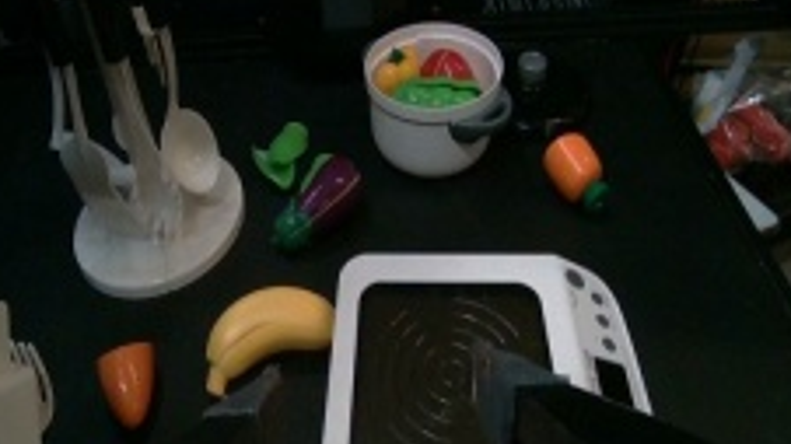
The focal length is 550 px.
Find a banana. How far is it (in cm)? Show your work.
Pixel: (253, 333)
Edges: (208, 357), (329, 301)
Span in the image = √((329 - 208)² + (357 - 301)²) = 133 px
True span ≈ 8.0 cm
Depth = focal length · true span / span in the image = 550 · 8.0 / 133 = 33.1 cm
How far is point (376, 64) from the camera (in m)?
0.47
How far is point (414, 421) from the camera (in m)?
0.30
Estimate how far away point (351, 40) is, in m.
0.55
